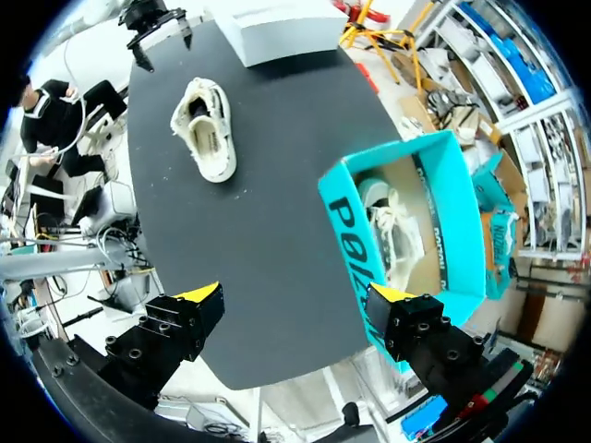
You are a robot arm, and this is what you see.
What distance is there between the surface at (262, 320) and the surface at (168, 92)? No need to be exact.
=> About 0.63 m
Does the surface at (412, 107) sit beyond the 2.5 m mark from the camera? Yes or no?
=> No
Would you say the surface at (249, 156) sits under 0.18 m away from the camera? Yes or no?
=> No
Can you measure the surface at (257, 321) to the surface at (447, 267)? No need to be exact.
=> About 0.49 m
